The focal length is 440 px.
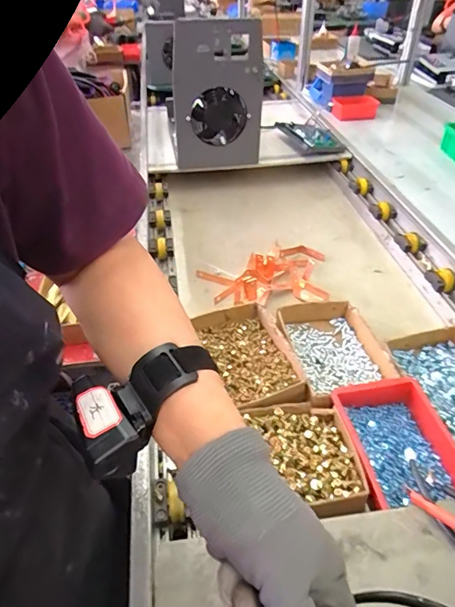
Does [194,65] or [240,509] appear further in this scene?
[194,65]

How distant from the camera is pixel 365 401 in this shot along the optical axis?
2.226 ft

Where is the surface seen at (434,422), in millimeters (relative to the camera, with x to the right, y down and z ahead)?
(301, 172, 633)

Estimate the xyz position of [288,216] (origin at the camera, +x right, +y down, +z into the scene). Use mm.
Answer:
(169, -243, 1211)

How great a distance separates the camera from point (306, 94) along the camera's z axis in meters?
1.743

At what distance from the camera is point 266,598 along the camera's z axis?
0.222 metres

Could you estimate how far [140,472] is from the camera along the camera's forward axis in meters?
0.530

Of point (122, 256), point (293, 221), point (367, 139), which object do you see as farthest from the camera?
point (367, 139)

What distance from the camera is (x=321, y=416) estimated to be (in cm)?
65.6

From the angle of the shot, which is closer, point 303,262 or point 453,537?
point 453,537

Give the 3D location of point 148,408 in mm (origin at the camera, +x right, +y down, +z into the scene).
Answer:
(-52, 70, 290)

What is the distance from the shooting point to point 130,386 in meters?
0.300

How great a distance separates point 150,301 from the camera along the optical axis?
0.324 m

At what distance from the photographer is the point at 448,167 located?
49.14 inches

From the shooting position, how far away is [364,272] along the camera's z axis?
3.221ft

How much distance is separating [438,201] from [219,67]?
25.52 inches

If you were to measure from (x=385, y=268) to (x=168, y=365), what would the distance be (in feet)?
2.738

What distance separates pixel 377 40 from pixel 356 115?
117.1 centimetres

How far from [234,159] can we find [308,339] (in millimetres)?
643

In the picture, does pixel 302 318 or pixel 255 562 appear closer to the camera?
pixel 255 562

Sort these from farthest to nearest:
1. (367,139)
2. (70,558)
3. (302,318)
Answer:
1. (367,139)
2. (302,318)
3. (70,558)

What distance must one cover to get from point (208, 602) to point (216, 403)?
279 mm

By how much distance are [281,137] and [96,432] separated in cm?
132.9
